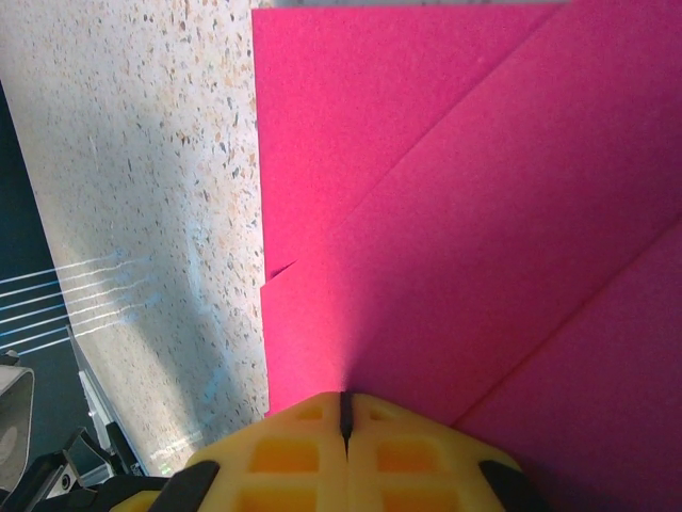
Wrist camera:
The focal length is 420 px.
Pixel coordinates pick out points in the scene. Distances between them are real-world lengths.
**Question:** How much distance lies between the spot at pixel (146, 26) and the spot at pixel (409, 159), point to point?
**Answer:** Approximately 11.0 centimeters

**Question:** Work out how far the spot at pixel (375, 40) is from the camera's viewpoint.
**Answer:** Approximately 6.3 centimeters

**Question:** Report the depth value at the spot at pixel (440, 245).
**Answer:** Approximately 6.3 centimeters

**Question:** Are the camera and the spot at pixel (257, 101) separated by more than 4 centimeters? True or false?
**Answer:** True

